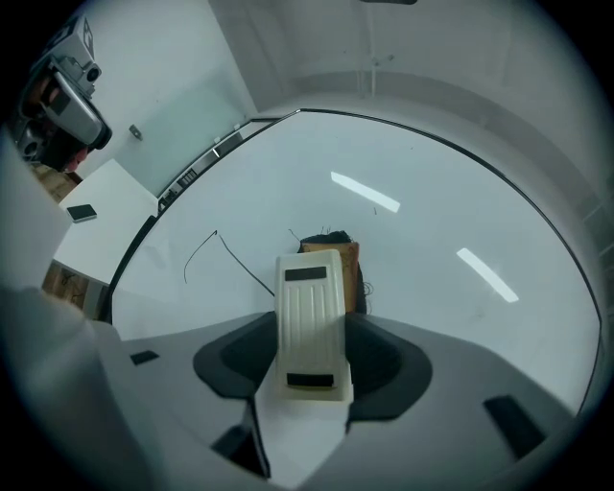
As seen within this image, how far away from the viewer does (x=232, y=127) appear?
1.51 metres

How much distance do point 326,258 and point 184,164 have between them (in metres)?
2.24

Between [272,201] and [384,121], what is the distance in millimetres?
330

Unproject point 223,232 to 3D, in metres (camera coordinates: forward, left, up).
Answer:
(0.192, 0.123, 0.017)

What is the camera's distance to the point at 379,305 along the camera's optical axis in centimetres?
11.0

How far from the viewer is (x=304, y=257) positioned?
108 millimetres

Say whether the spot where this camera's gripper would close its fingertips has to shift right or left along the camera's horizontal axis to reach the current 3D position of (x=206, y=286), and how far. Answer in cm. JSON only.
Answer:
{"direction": "left", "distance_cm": 12.1}

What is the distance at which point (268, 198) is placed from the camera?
7.89 inches

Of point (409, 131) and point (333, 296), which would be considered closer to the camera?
point (333, 296)

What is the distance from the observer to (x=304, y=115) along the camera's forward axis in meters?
0.35

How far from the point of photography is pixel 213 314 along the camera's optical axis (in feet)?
0.46

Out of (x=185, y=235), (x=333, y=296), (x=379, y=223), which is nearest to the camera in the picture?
(x=333, y=296)

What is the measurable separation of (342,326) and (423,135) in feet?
1.22

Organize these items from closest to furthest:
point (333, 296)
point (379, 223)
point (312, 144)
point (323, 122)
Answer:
point (333, 296)
point (379, 223)
point (312, 144)
point (323, 122)

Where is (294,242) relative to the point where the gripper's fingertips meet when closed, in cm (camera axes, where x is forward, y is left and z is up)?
(5.1, 0.9, 5.5)

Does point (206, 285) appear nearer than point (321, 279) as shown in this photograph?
No

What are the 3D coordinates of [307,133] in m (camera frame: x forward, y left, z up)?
(0.281, 0.002, 0.249)

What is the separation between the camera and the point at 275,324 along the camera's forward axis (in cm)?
9.2

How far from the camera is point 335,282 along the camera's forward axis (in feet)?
0.32

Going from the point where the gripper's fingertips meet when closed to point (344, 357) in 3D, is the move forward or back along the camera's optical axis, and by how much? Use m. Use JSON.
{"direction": "back", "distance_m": 0.026}

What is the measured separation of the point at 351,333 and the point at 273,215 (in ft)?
0.51

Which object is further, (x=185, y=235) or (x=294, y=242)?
(x=185, y=235)

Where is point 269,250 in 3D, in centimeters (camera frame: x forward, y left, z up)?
(16.0, 4.4, -0.7)

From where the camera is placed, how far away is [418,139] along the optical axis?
0.667ft

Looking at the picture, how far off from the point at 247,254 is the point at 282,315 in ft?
0.31

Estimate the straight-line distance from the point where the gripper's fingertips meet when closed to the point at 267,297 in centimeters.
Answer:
4.4

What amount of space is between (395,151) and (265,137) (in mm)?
314
